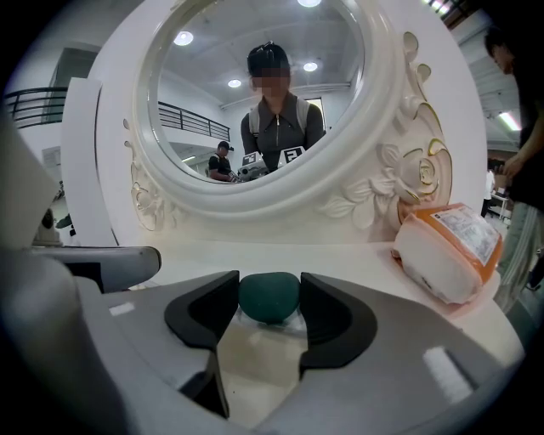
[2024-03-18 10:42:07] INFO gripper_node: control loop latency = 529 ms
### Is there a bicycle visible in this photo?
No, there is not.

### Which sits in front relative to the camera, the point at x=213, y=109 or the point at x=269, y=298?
the point at x=269, y=298

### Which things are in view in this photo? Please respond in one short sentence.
The photo shows a white-framed mirror, an orange and white package, a dark green object between gripper jaws, a white tabletop and several people.

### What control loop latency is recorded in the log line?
529 ms.

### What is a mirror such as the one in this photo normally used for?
Viewing one's reflection.

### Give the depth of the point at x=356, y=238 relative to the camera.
15.4 centimeters

